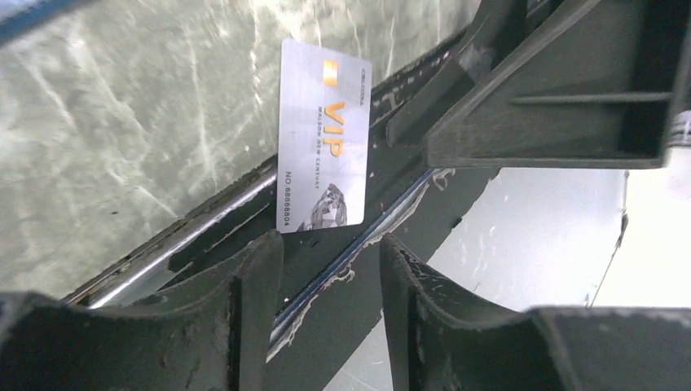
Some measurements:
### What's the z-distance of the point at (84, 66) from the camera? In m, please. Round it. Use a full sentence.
In this image, the depth of the point at (84, 66) is roughly 0.11 m.

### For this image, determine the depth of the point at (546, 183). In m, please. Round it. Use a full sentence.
In camera coordinates, the point at (546, 183) has a depth of 0.37 m.

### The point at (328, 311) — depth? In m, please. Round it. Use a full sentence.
The point at (328, 311) is at a depth of 0.18 m.

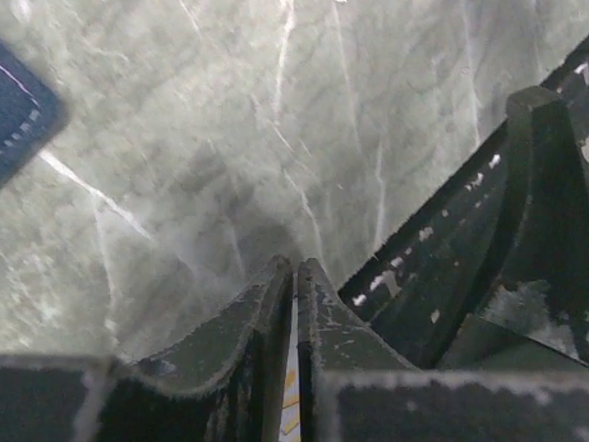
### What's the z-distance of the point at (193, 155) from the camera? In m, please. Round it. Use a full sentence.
In this image, the depth of the point at (193, 155) is roughly 0.14 m.

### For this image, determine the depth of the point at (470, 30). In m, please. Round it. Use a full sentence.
In camera coordinates, the point at (470, 30) has a depth of 0.18 m.

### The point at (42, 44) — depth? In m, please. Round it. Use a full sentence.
The point at (42, 44) is at a depth of 0.11 m.

